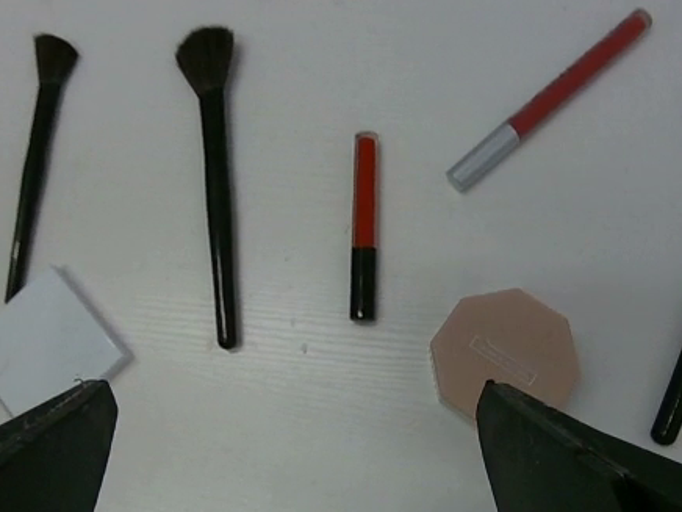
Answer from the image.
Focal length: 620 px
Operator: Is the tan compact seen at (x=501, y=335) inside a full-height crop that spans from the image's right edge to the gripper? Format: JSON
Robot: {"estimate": "yes"}
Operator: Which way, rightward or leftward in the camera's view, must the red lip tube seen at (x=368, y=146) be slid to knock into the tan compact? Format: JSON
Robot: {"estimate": "rightward"}
